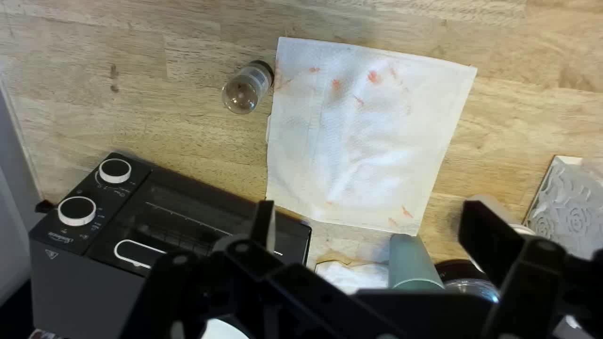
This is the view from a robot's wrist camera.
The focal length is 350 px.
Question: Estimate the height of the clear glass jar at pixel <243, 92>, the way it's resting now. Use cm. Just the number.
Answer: 10.7

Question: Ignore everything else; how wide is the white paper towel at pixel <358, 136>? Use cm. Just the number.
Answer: 27.3

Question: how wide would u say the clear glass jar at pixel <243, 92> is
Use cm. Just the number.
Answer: 4.4

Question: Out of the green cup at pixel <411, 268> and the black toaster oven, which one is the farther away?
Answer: green cup

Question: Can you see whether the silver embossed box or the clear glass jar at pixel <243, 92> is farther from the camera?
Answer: silver embossed box

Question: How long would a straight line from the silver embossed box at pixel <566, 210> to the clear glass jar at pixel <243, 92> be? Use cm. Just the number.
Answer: 47.7

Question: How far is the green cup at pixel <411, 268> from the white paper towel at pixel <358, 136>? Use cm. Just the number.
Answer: 21.8

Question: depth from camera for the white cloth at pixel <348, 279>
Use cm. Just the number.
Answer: 68.3

